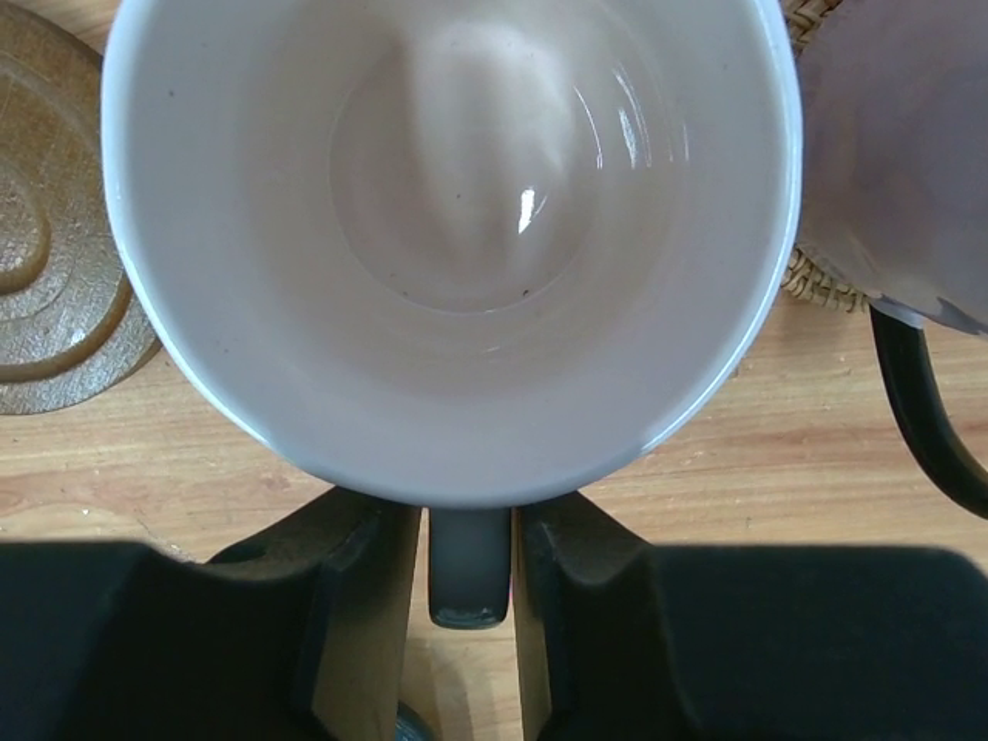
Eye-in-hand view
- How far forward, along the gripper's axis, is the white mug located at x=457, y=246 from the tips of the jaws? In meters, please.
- 0.034 m
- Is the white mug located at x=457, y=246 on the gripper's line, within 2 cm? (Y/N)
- N
